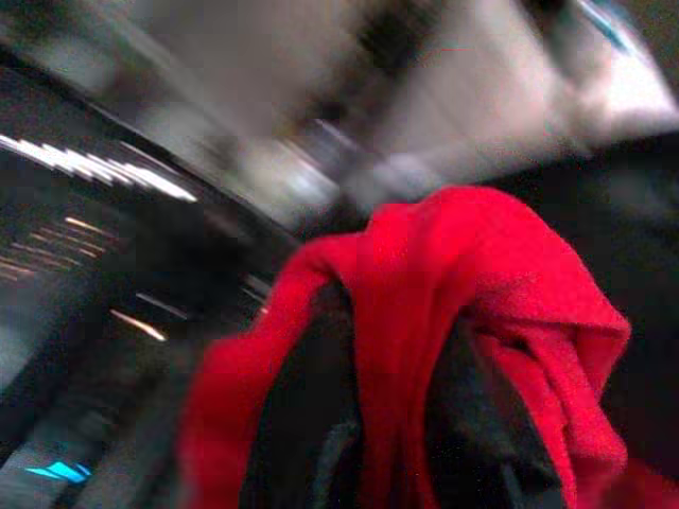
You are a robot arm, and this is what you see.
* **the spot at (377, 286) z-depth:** 2.9 inches.
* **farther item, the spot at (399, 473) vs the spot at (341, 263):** The spot at (341, 263).
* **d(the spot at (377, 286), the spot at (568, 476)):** 1.8 inches.
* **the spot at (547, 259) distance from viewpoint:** 3.2 inches.
